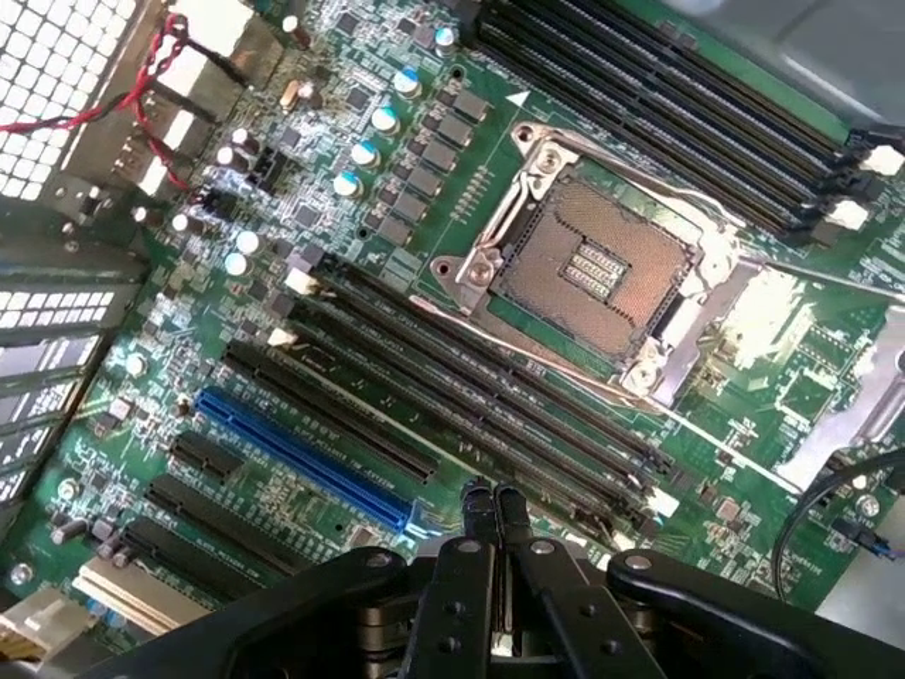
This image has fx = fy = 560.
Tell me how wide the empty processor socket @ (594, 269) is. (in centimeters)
5.8 cm

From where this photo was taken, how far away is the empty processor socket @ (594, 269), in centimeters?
I'd say 20.1 cm.

